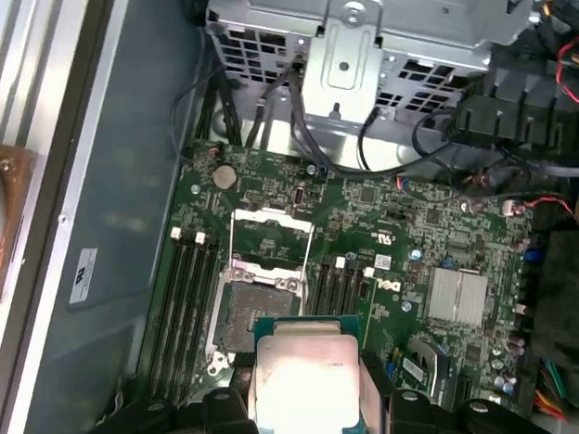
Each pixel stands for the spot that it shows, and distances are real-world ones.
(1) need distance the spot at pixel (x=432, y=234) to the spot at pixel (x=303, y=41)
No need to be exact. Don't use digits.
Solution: One hundred eighty-six millimetres
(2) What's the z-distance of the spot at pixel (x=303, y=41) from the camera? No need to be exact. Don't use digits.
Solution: Two hundred fifty-three millimetres
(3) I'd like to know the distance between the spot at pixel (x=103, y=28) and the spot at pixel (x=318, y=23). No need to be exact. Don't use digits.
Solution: One hundred thirty-seven millimetres
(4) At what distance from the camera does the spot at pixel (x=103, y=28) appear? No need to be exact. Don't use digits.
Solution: One hundred seventy-two millimetres
